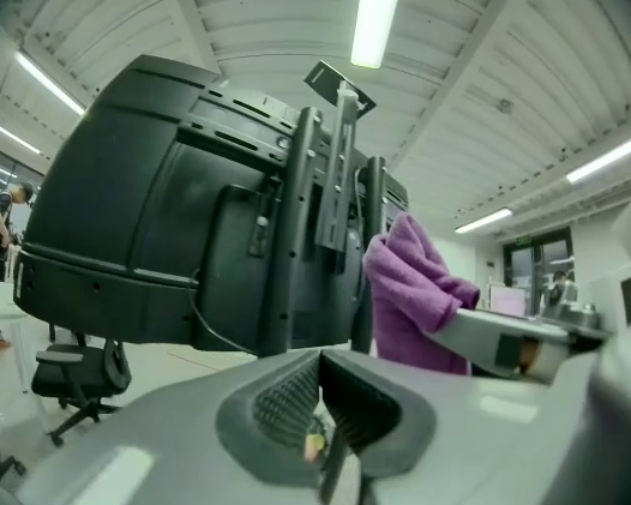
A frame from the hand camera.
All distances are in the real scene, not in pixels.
How far does the point at column 320, row 281 sit from the point at column 391, row 318? Answer in a sentence.
The point at column 320, row 281 lies at a distance from the point at column 391, row 318 of about 28.9 cm.
Point to the cloth.
column 412, row 295
